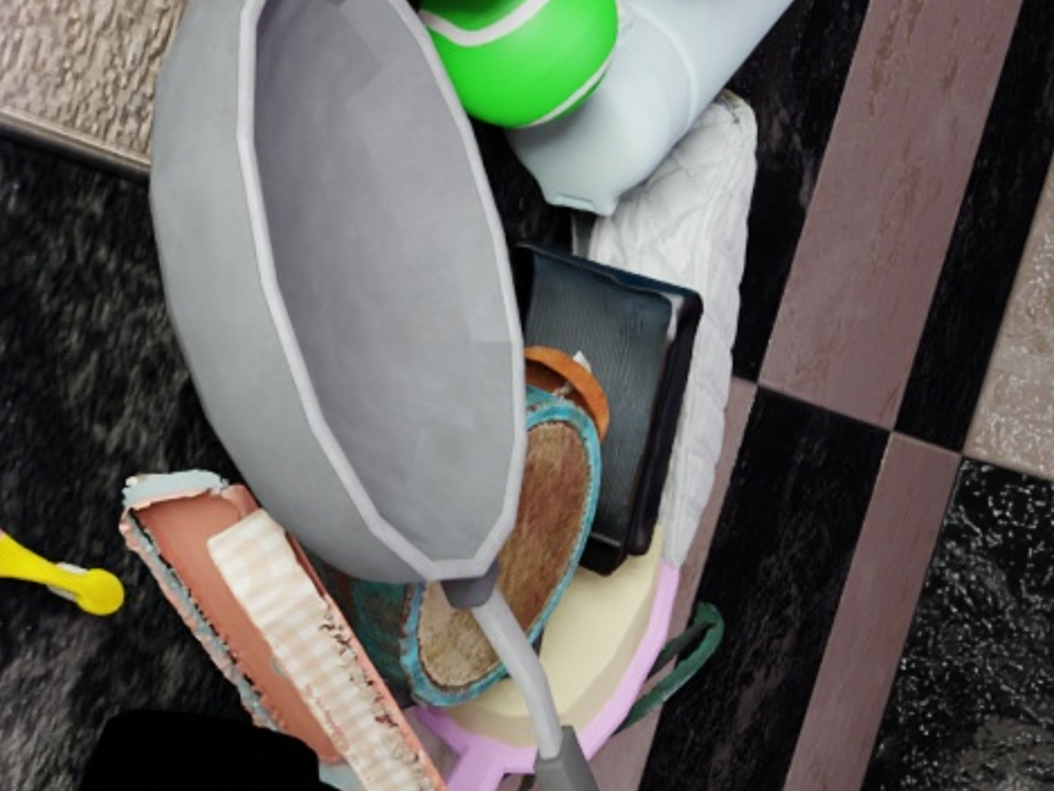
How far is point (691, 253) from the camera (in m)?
0.887
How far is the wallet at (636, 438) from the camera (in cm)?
80.9
